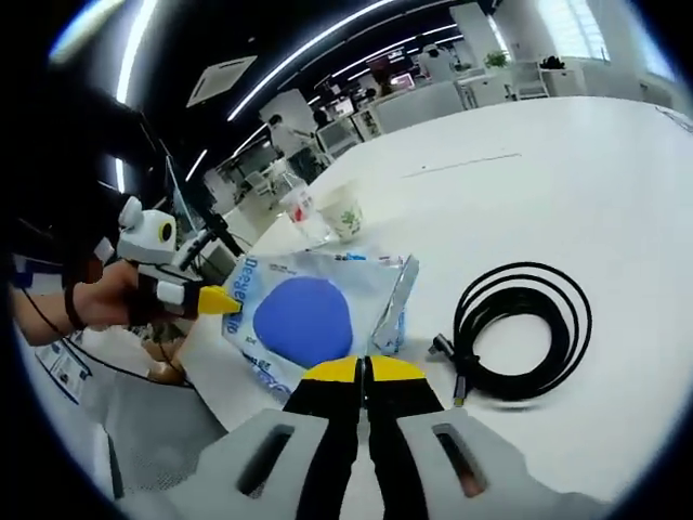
Width across the cup located at (340, 210), please. In centimetres, please.
5.9cm.

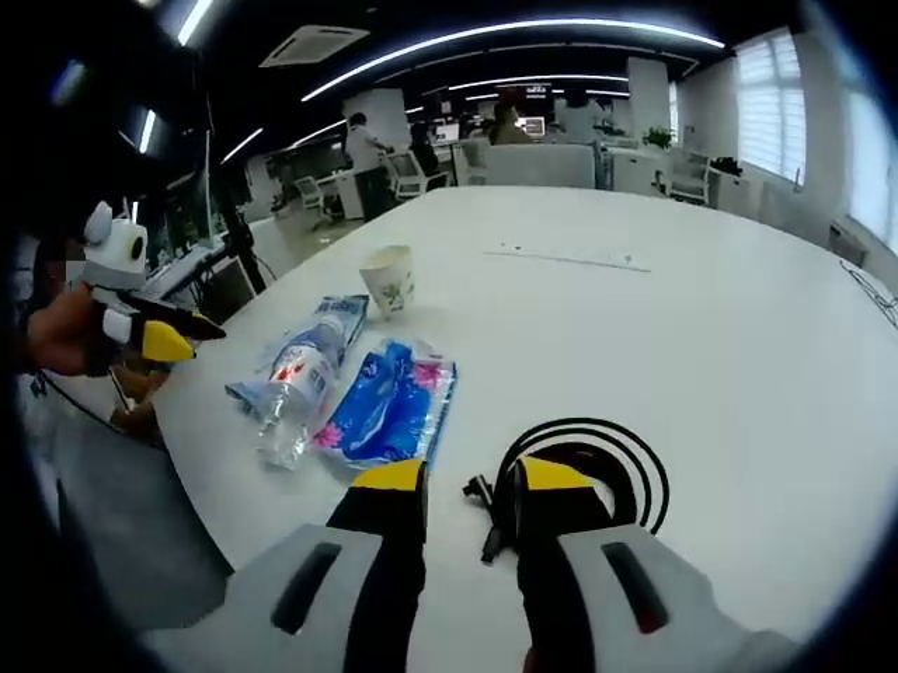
Width across the paper cup, please. In centimetres, please.
6.0cm.

